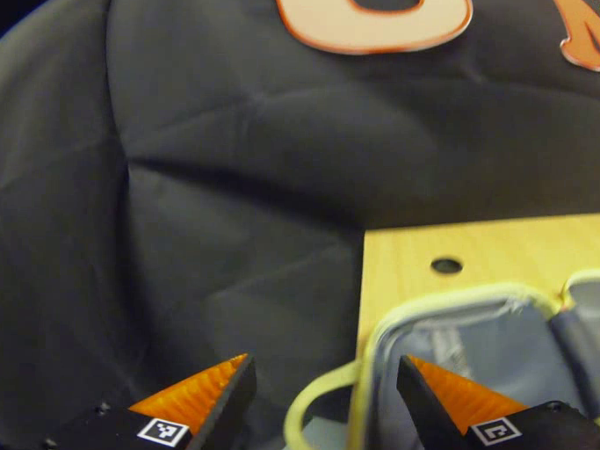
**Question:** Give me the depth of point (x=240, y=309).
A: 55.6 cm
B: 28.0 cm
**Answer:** A

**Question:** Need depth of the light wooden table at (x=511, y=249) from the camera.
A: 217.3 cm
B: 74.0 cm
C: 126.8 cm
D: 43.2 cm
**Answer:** D

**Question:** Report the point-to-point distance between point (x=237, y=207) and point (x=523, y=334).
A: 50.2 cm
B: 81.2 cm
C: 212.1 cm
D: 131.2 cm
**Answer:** A

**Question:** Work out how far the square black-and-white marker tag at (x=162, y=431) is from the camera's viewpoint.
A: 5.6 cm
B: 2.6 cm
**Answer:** A

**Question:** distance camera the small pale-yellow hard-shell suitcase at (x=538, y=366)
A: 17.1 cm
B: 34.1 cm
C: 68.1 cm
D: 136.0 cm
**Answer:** A

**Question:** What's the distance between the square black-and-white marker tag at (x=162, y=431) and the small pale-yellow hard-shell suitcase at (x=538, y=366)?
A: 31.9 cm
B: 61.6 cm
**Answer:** A

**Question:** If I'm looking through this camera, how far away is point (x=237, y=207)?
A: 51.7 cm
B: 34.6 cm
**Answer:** A

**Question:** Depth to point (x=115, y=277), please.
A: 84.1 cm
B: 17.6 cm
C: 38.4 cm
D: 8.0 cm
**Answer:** C

